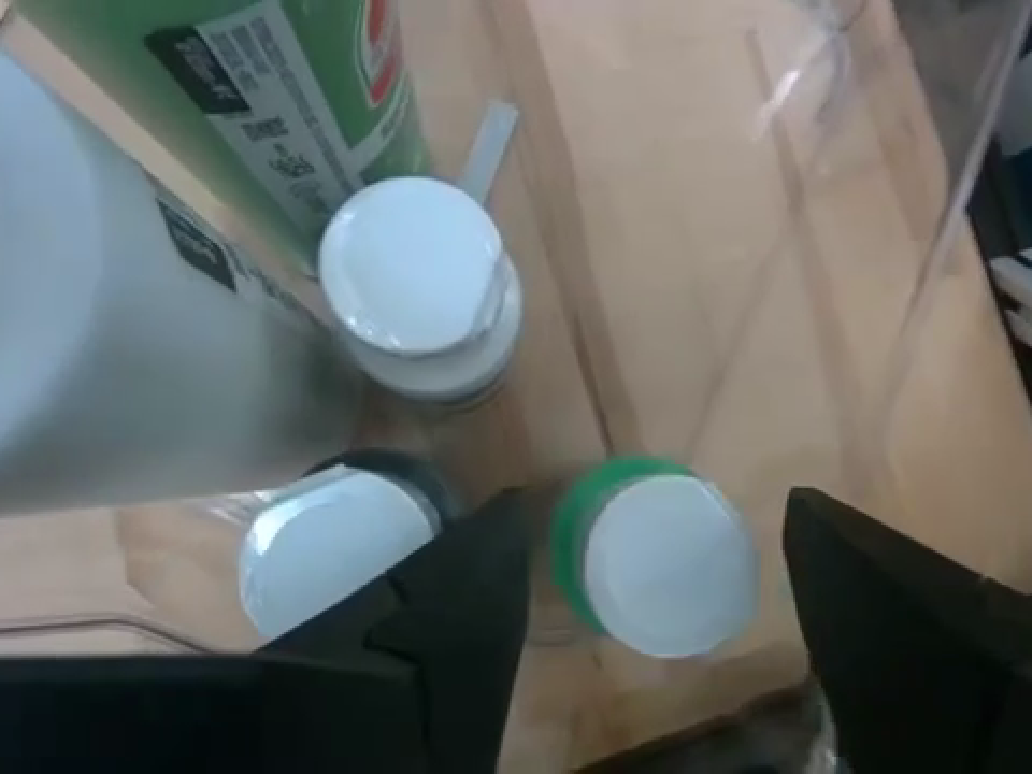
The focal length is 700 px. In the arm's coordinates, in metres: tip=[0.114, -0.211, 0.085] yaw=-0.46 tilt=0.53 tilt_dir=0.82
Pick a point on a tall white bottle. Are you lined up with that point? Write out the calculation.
Tall white bottle: at (112, 323)
Going straight down, the gripper lands at: (675, 515)
Offset right in the picture ≈ -0.066 m
Offset up in the picture ≈ 0.020 m
Picture right, in the arm's axes = (cos(yaw), sin(yaw)) = (cos(-0.46), sin(-0.46)) = (0.896, -0.444)
Picture up, in the arm's axes = (-sin(yaw), cos(yaw)) = (0.444, 0.896)
Move = offset right * picture right + offset up * picture up = -0.066 * (0.896, -0.444) + 0.020 * (0.444, 0.896) = (-0.050, 0.047) m
New position = tip + move = (0.114, -0.211) + (-0.050, 0.047) = (0.064, -0.164) m
Distance to move = sqrt((-0.050)^2 + 0.047^2) = 0.069 m
Lined up (within 0.02 m)? 0.069 >= 0.02, so no
